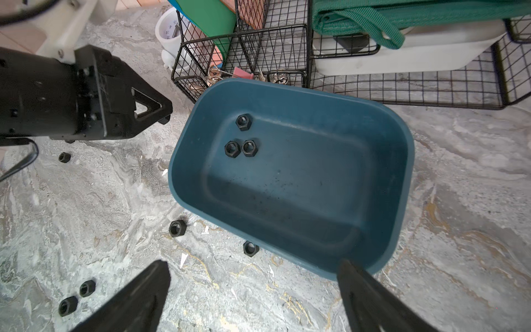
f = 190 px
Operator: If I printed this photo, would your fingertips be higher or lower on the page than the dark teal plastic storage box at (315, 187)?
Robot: Lower
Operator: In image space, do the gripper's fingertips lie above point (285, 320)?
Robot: Yes
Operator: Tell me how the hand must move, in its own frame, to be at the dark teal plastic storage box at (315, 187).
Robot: 7.7cm right, then 4.6cm down, then 14.3cm forward
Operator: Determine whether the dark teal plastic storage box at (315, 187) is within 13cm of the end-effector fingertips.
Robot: No
